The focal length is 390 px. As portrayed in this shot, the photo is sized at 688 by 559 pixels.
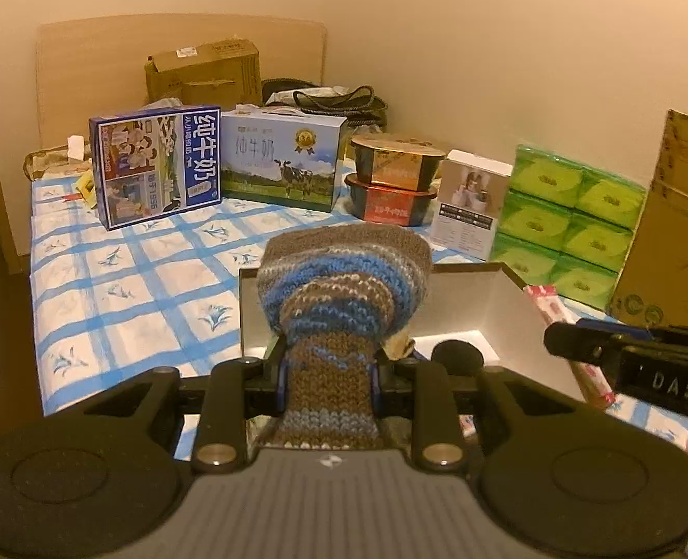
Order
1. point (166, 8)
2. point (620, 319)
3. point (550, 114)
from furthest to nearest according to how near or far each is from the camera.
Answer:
point (166, 8) > point (550, 114) > point (620, 319)

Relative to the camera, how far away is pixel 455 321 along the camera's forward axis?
52.4cm

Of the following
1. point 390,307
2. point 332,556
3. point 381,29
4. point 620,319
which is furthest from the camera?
point 381,29

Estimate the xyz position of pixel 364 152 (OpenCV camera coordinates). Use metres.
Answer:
(0.044, -0.265, 0.782)

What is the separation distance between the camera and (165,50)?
1175mm

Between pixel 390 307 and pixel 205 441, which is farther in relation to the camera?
pixel 390 307

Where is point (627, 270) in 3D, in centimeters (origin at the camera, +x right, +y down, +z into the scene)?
(52.1, -0.5, 56.9)

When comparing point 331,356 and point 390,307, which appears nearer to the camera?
point 331,356

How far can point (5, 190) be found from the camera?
1036 millimetres

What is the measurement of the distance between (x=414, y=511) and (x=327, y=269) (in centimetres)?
10.5

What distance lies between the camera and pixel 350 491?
53mm

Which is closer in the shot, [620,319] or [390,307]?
[390,307]

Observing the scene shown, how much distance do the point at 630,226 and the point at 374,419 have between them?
69.2 centimetres

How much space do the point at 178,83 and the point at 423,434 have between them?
1.416 meters

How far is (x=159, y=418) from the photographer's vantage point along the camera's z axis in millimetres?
72

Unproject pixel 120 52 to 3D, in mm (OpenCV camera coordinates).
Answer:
(-823, -823, 1058)

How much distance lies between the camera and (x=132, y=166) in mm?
651

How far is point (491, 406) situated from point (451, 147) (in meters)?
1.435

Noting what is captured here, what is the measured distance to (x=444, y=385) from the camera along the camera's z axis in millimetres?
91

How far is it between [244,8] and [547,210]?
149.5 centimetres

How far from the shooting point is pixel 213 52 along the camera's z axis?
46.67 inches

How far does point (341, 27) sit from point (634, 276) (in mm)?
1643

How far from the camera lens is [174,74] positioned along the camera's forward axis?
1.110 m
